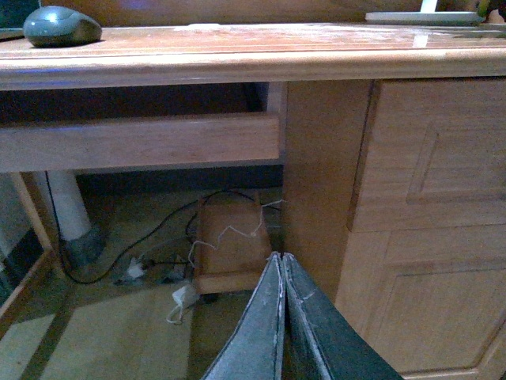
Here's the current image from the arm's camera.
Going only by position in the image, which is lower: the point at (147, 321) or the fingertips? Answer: the point at (147, 321)
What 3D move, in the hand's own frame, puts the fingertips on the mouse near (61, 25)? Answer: left: 22.2 cm, up: 5.8 cm and forward: 31.5 cm
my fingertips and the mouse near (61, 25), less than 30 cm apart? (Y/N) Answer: N
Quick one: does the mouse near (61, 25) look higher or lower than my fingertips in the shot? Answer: higher
